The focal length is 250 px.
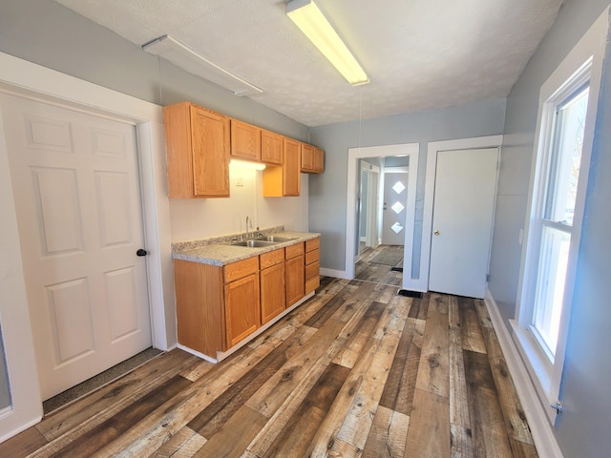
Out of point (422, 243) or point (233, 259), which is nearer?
point (233, 259)

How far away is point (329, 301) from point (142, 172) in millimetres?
2604

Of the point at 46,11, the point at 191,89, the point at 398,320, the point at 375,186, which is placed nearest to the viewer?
the point at 46,11

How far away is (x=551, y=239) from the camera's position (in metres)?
1.77

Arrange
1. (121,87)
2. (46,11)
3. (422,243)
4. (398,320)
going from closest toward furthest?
(46,11), (121,87), (398,320), (422,243)

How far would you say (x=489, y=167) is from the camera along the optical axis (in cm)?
328

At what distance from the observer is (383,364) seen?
7.11 ft

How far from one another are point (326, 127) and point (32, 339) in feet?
13.5

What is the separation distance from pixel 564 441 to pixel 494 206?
275 cm

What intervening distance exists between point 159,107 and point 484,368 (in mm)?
3502

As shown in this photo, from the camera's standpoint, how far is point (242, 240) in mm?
3072

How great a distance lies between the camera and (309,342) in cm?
250

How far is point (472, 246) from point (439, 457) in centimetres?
279

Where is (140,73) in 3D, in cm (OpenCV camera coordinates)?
(-132, -125, 203)

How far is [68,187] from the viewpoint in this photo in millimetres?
1772

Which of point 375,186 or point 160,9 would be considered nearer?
point 160,9

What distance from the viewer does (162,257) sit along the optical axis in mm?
2252

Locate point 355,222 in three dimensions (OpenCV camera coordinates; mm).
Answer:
(857, -106, 4316)

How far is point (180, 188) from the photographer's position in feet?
7.12

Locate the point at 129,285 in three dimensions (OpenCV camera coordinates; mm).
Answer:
(-1516, 489, 2172)

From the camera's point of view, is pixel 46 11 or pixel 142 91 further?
pixel 142 91

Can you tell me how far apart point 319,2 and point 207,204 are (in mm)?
1939

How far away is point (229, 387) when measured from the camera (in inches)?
74.9
